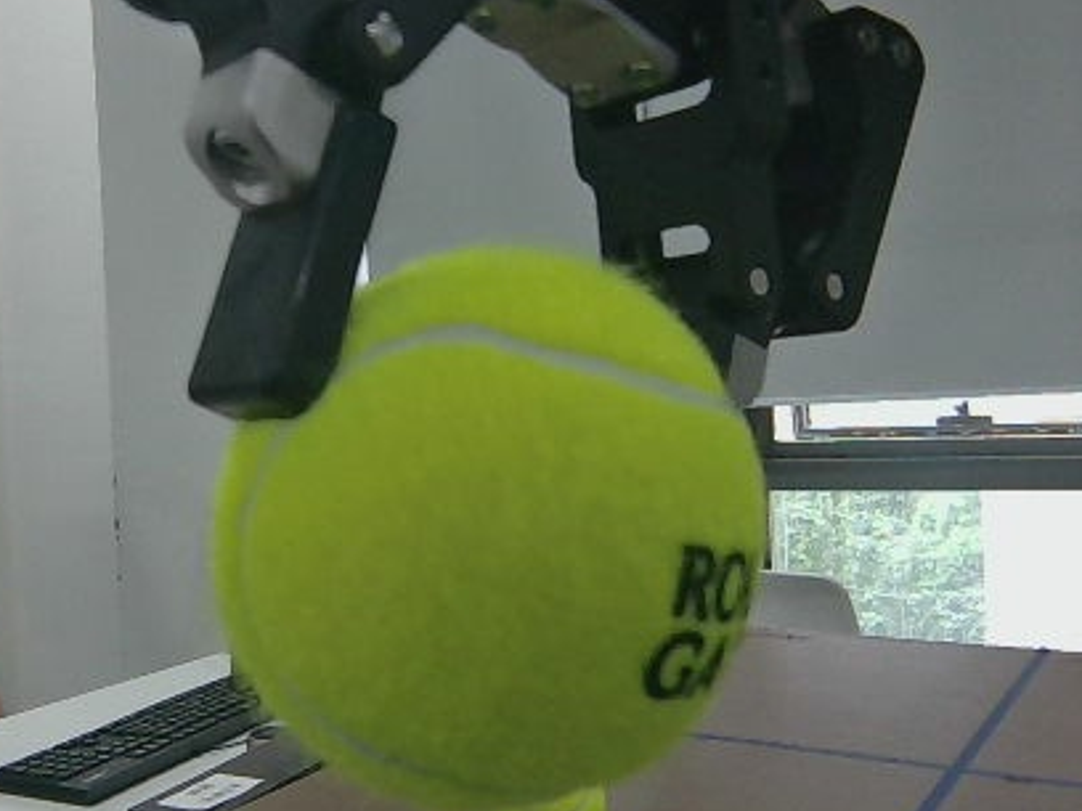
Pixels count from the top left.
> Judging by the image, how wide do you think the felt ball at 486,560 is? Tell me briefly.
Edge to edge, the felt ball at 486,560 spans 0.067 m.
